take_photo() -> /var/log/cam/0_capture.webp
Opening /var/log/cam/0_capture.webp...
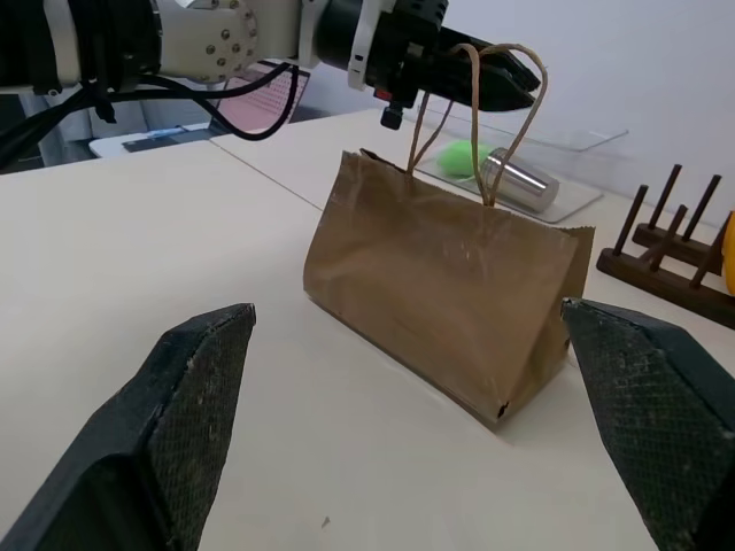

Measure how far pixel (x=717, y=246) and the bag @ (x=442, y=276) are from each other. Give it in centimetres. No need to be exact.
29
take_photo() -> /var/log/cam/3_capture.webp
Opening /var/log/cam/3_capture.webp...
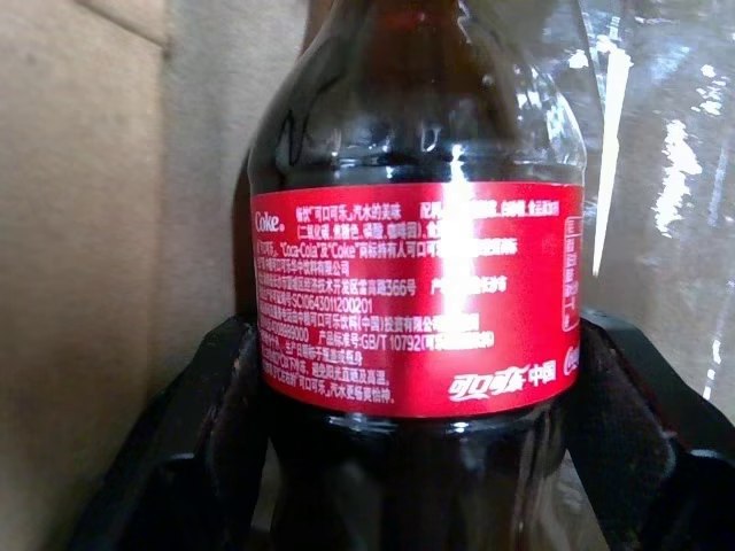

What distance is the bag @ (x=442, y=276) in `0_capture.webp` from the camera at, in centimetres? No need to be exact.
30
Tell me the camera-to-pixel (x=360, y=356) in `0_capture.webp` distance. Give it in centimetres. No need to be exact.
34
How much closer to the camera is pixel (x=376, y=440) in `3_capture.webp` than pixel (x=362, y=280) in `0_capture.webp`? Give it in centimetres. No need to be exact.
28
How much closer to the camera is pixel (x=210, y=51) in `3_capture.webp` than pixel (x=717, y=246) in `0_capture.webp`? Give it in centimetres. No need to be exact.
33
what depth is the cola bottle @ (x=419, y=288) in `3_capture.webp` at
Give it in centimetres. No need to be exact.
6
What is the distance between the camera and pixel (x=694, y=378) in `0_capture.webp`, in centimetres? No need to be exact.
6
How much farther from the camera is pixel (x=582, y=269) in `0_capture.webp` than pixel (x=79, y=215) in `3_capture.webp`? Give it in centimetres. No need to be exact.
20
